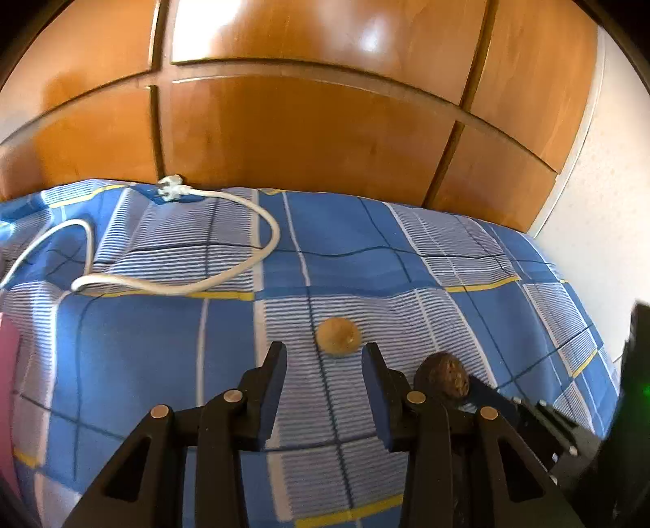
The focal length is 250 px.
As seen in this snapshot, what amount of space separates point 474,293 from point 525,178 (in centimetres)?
35.2

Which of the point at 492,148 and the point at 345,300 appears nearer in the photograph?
the point at 345,300

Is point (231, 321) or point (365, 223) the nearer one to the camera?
point (231, 321)

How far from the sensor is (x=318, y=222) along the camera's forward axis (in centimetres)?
24.9

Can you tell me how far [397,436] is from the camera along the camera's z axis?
6.2 cm

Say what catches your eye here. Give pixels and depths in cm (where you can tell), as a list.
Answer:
- white wall (589, 203)
- dark brown wrinkled fruit (445, 376): 13.7 cm
- white cable (174, 290)
- small round tan fruit (338, 337): 15.0 cm
- blue checked bedcover (142, 345): 12.5 cm

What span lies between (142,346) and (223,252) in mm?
95

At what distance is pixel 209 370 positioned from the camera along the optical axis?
0.133 m

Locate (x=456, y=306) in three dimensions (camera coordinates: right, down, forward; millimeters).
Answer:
(122, 23, 204)

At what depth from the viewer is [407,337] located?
6.87 inches

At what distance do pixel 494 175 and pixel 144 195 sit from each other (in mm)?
532

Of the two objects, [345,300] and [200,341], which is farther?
[345,300]

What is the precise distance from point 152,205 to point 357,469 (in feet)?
1.033

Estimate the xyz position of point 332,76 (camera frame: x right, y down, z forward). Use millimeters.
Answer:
(11, -225, 205)

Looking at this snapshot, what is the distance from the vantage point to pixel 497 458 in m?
0.043

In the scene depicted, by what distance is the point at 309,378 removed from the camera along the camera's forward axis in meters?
0.146

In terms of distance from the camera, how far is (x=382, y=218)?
276 millimetres

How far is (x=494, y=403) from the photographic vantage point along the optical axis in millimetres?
120
